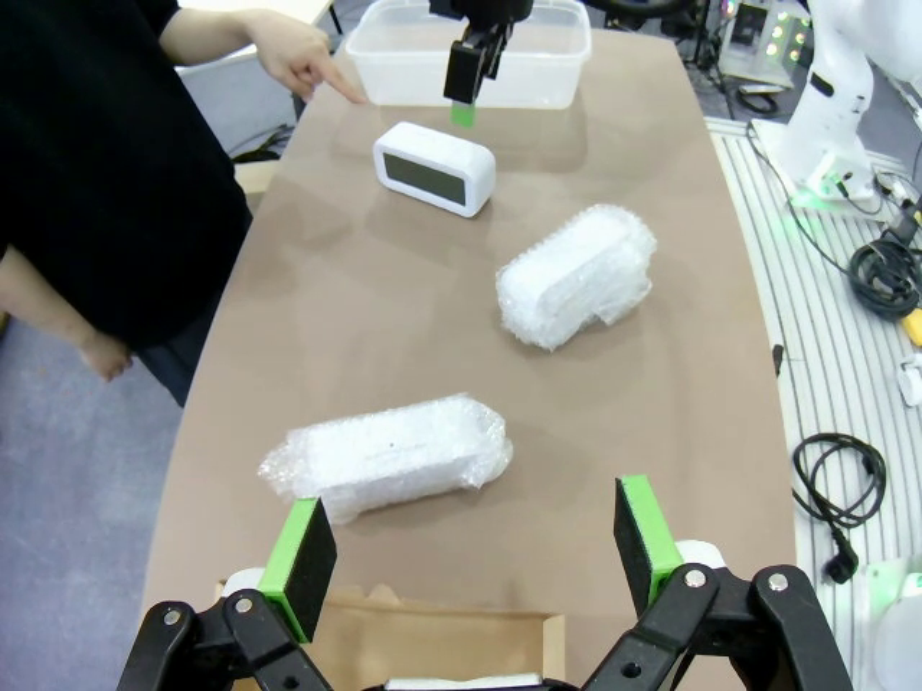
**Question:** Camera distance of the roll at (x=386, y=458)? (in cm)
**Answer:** 37.1 cm

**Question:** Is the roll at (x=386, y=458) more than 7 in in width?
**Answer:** no

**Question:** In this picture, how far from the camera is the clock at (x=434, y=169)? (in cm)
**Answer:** 54.0 cm

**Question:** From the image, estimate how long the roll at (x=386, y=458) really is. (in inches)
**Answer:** 6.9 in

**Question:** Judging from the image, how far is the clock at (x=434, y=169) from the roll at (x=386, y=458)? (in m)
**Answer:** 0.324 m

